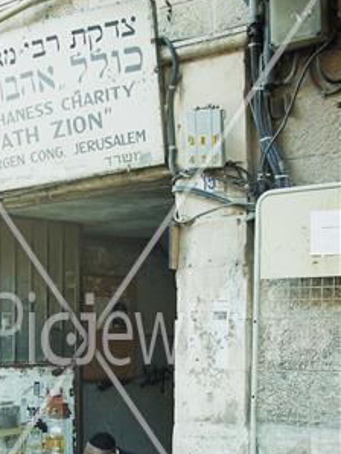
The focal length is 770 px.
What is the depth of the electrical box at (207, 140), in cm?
432.4
